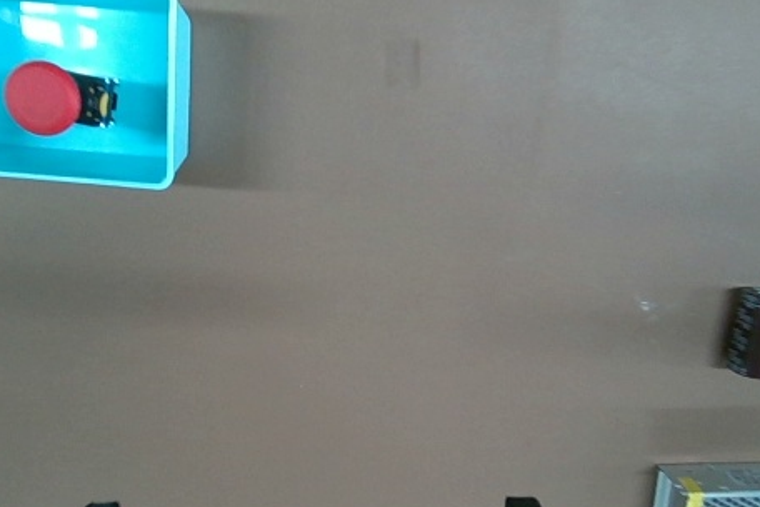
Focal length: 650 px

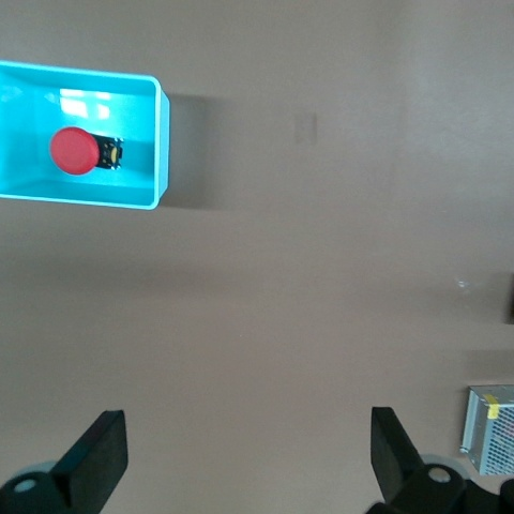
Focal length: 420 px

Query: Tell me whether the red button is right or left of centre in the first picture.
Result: left
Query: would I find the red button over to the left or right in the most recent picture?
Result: left
